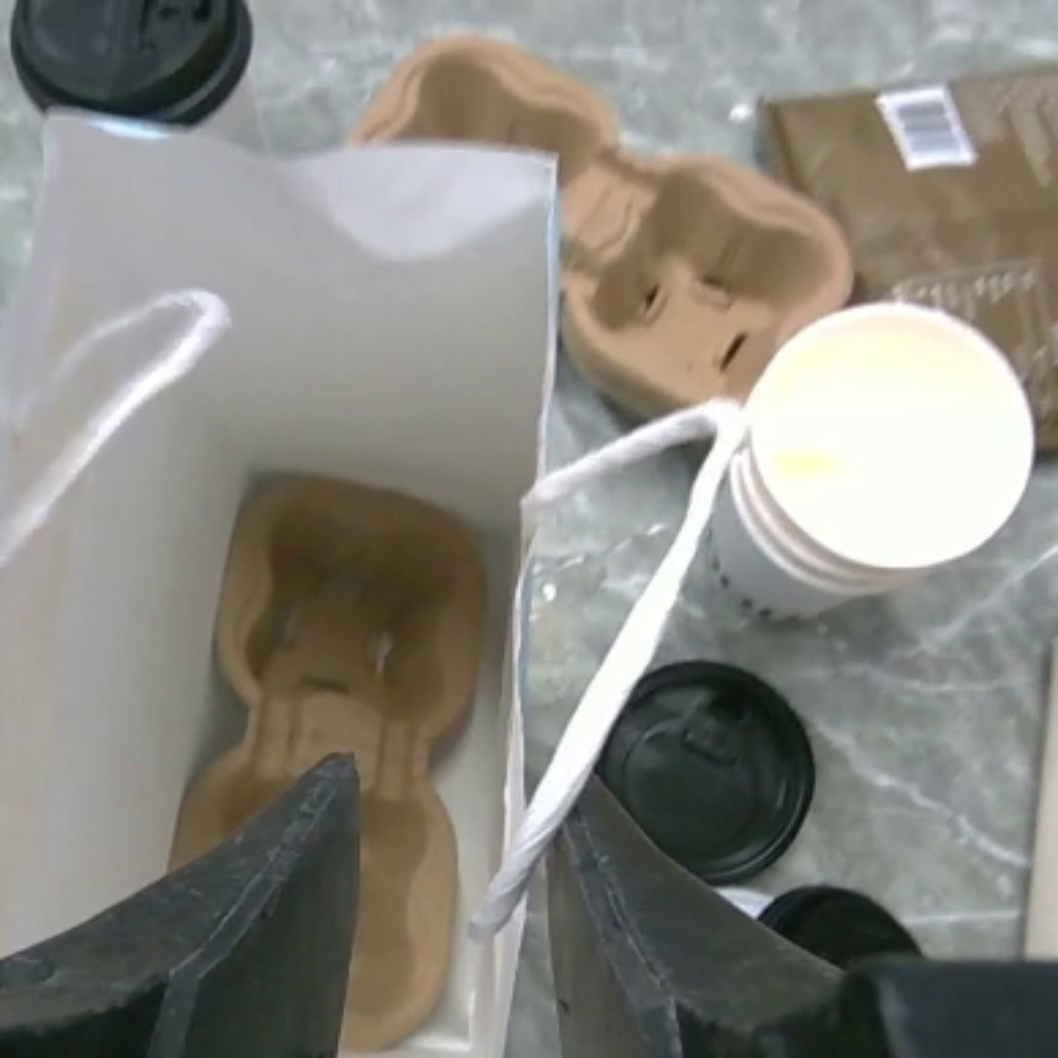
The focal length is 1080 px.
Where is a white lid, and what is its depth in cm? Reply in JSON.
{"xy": [890, 415], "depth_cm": 34.4}
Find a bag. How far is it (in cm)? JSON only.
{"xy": [28, 833], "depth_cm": 23.8}
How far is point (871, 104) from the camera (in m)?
0.492
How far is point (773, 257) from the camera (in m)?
0.453
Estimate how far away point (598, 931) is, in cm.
8.8
